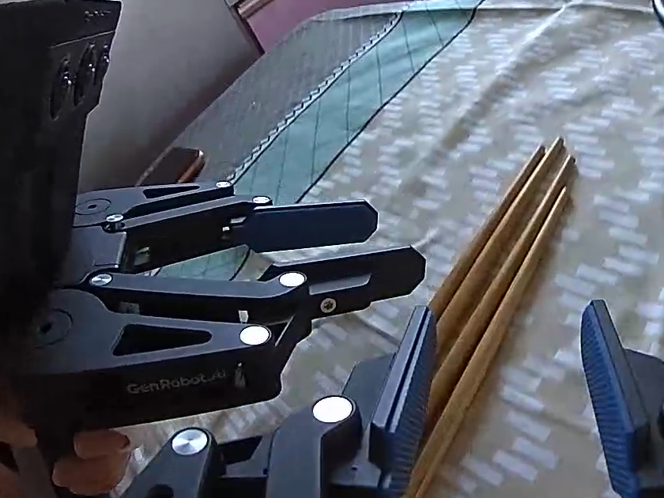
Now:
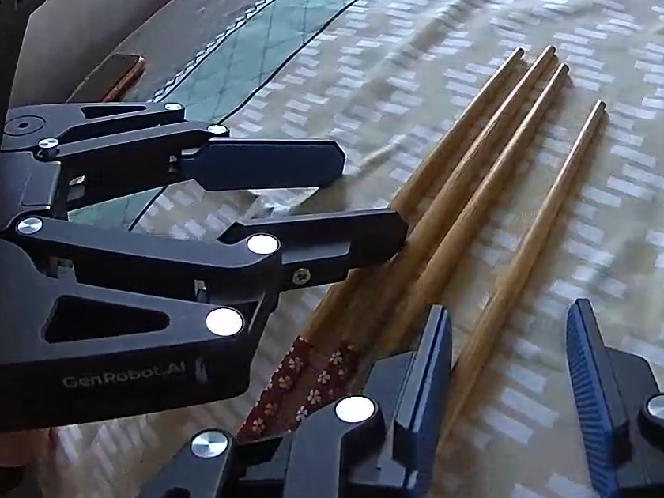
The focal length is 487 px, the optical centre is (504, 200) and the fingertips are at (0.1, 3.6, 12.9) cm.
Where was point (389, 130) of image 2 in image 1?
[424, 225]
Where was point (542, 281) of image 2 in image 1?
[548, 350]
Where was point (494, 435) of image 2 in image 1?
[507, 475]
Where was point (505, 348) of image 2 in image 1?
[516, 405]
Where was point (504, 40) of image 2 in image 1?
[520, 134]
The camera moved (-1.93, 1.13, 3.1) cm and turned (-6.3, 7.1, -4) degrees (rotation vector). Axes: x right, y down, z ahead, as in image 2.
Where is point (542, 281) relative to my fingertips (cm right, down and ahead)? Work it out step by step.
Same point in image 1: (548, 350)
Lens distortion: small
Without the rotation = (548, 350) rotated by (6.3, -7.1, 4) degrees = (479, 293)
Shift in x = 479 - 542 = -63 px
Pixels from centre = 479 - 504 = -25 px
Depth = (focal length * move right - pixels from centre * move ahead) / shift = (487 * (-1.93) - (-25) * 3.1) / (-63) = (-939.91 - (-77.5)) / (-63) = -862.41 / (-63) = 13.7 cm
Right of the camera = (x - centre x) * depth / focal length = (542 - 504) * 13.7 / 487 = 1.1 cm
Down from the camera = (y - centre y) * depth / focal length = (281 - 200) * 13.7 / 487 = 2.3 cm
From the fingertips = (right, down, depth) - fingertips = (1.1, 2.3, 13.7) - (0.1, 3.6, 12.9) = (1.0, -1.3, 0.8) cm
Between the fingers? maybe
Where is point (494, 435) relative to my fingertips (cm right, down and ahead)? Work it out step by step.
Same point in image 1: (507, 475)
Lens distortion: significant, but it mostly cancels in the depth
Without the rotation = (507, 475) rotated by (6.3, -7.1, 4) degrees = (431, 408)
Shift in x = 431 - 494 = -63 px
Pixels from centre = 431 - 504 = -73 px
Depth = (focal length * move right - pixels from centre * move ahead) / shift = (487 * (-1.93) - (-73) * 3.1) / (-63) = (-939.91 - (-226.3)) / (-63) = -713.61 / (-63) = 11.3 cm
Right of the camera ~ -0.3 cm
Down from the camera ~ 6.0 cm
From the fingertips = (right, down, depth) - fingertips = (-0.3, 6.0, 11.3) - (0.1, 3.6, 12.9) = (-0.4, 2.4, -1.6) cm
Between the fingers? no
